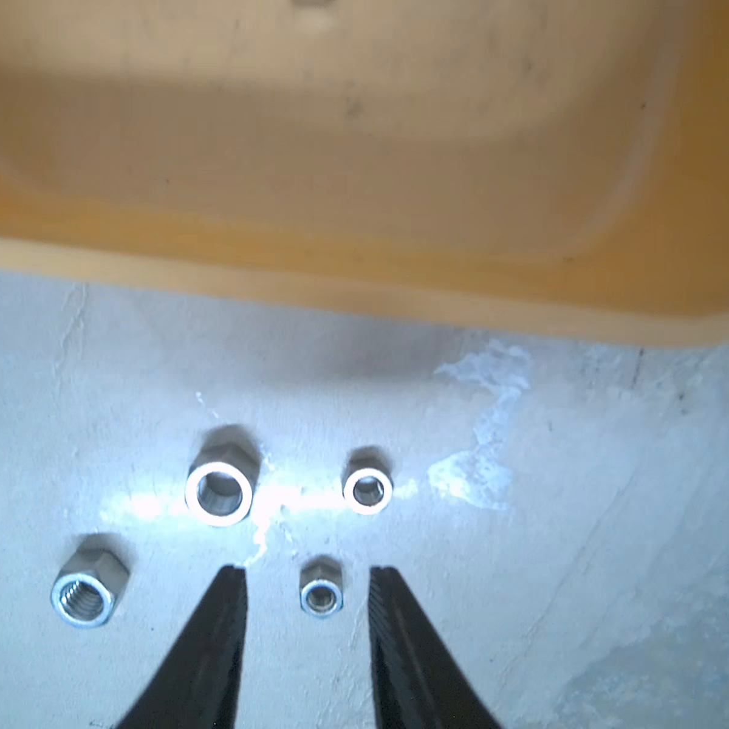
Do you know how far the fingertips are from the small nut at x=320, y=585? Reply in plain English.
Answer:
The gap is 74mm.
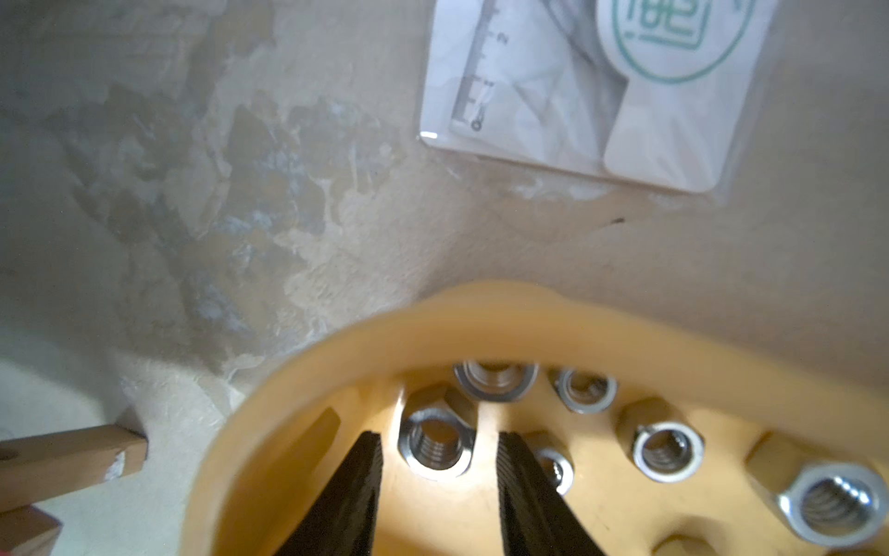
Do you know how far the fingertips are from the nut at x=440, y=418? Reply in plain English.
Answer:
The gap is 12mm.
